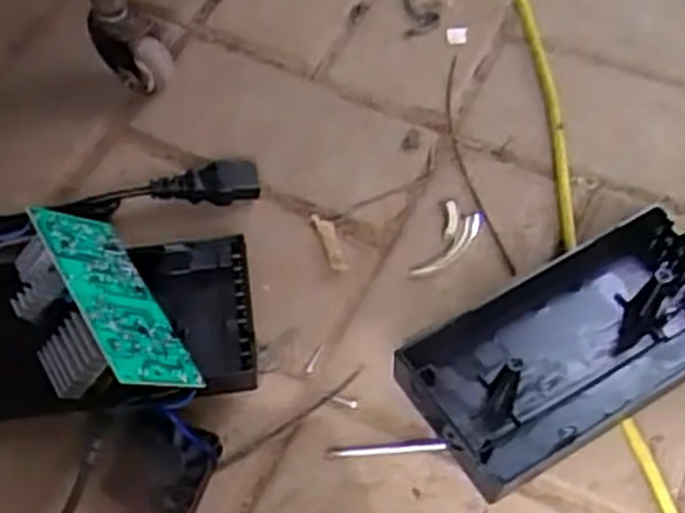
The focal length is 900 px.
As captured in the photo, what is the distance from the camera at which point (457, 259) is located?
0.54m

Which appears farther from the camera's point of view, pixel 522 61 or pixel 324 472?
pixel 522 61

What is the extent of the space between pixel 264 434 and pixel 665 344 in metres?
0.22

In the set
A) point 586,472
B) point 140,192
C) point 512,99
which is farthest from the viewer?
point 512,99

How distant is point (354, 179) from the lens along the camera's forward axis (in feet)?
1.86

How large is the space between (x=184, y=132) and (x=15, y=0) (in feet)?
0.65

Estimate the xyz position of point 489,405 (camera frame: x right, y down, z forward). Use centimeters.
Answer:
(7.6, 7.8, 47.4)

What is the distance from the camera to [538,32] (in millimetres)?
606

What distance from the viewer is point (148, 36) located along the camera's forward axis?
578 millimetres

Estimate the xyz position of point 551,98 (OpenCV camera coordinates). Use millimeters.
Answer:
(130, -99, 587)

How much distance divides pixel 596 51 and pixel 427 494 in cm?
32.3

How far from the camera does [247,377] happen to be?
0.48 m

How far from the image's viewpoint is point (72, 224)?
0.48 meters

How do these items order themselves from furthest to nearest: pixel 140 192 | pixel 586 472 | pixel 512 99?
pixel 512 99 > pixel 140 192 > pixel 586 472

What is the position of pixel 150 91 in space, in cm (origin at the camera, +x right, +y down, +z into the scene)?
(-12.6, -10.8, 58.7)

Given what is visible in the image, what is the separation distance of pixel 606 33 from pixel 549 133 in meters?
0.10

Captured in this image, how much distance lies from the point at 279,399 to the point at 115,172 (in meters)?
0.19

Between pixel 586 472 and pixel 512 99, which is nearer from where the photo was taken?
pixel 586 472

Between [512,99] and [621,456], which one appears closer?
[621,456]

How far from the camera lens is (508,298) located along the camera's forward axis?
0.48 m

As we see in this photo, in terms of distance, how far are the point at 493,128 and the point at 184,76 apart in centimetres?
20.5

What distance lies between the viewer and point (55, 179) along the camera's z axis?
56.3cm

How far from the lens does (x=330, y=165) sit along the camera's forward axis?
1.887 ft
